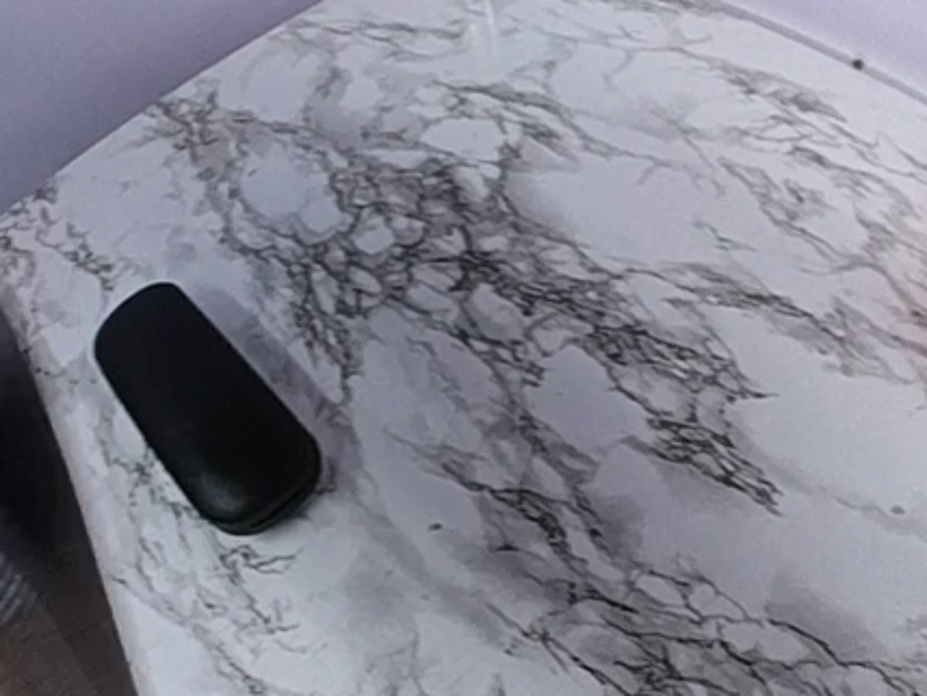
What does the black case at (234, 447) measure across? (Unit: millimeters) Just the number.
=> 58
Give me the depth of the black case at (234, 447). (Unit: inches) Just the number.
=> 12.5
